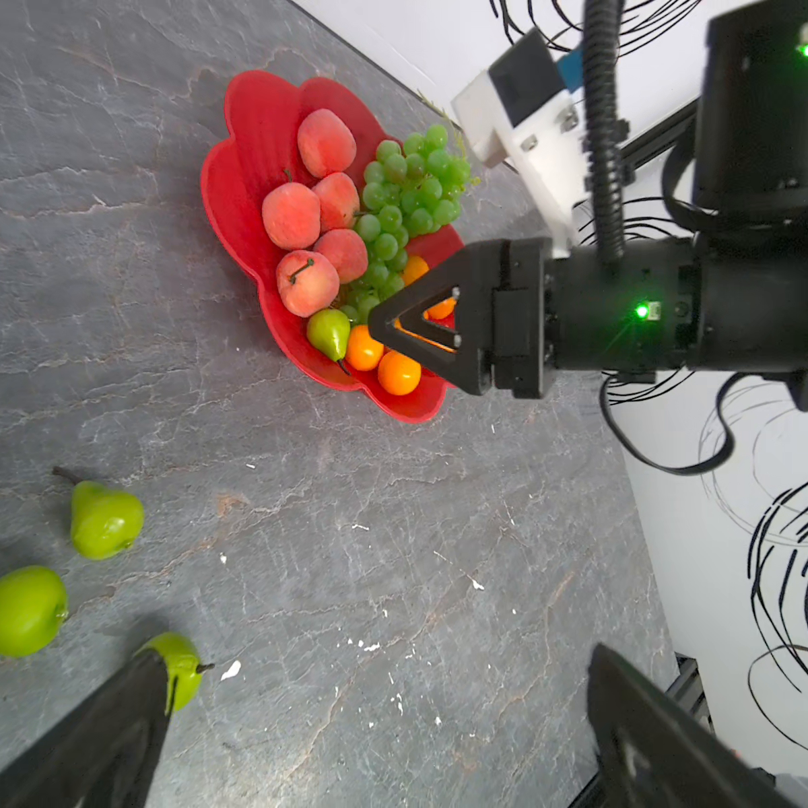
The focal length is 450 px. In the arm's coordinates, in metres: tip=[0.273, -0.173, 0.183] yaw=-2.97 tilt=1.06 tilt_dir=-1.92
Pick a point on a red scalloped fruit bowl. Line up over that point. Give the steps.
Red scalloped fruit bowl: pixel (264, 105)
Going straight down, the gripper lands at: (133, 633)
Offset right in the image ~ 0.013 m
Offset up in the image ~ 0.308 m
Image right, in the arm's axes = (cos(yaw), sin(yaw)) = (cos(-2.97), sin(-2.97)) = (-0.985, -0.171)
Image up, in the arm's axes = (-sin(yaw), cos(yaw)) = (0.171, -0.985)
Move = offset right * image right + offset up * image up = 0.013 * (-0.985, -0.171) + 0.308 * (0.171, -0.985) = (0.040, -0.306) m
Target = tip + move = (0.273, -0.173) + (0.040, -0.306) = (0.313, -0.479) m
Distance to move = sqrt(0.040**2 + (-0.306)**2) = 0.309 m
Lined up before moving (within 0.02 m)? 0.309 >= 0.02, so no
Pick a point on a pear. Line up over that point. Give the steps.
Pear: pixel (108, 514)
Going straight down, the gripper lands at: (133, 633)
Offset right in the image ~ -0.026 m
Offset up in the image ~ 0.046 m
Image right, in the arm's axes = (cos(yaw), sin(yaw)) = (cos(-2.97), sin(-2.97)) = (-0.985, -0.171)
Image up, in the arm's axes = (-sin(yaw), cos(yaw)) = (0.171, -0.985)
Move = offset right * image right + offset up * image up = -0.026 * (-0.985, -0.171) + 0.046 * (0.171, -0.985) = (0.033, -0.041) m
Target = tip + move = (0.273, -0.173) + (0.033, -0.041) = (0.306, -0.214) m
Distance to move = sqrt(0.033**2 + (-0.041)**2) = 0.053 m
Lined up before moving (within 0.02 m)? 0.053 >= 0.02, so no
